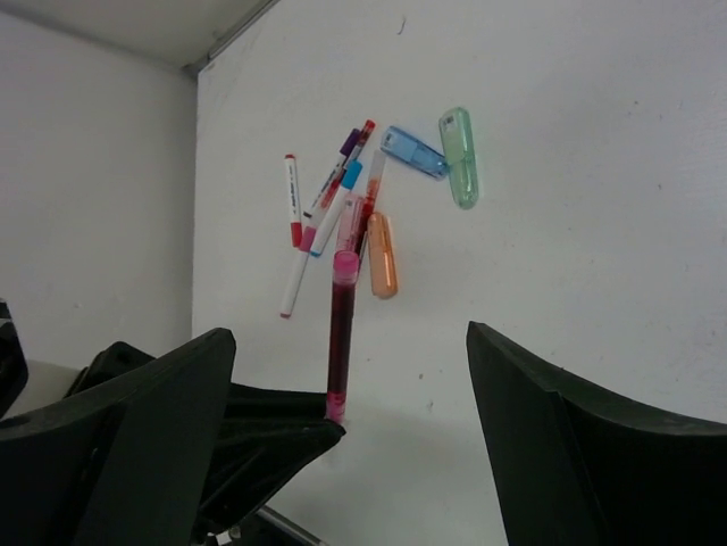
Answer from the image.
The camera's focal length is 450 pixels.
Question: Which is farther away in this picture, pixel (x=302, y=206) or pixel (x=77, y=263)?
Answer: pixel (x=77, y=263)

Question: Is pixel (x=525, y=404) or pixel (x=304, y=112) the nearer one?
Answer: pixel (x=525, y=404)

Question: Along the viewing direction, how far away is pixel (x=350, y=200)? Round it.
Answer: 48 centimetres

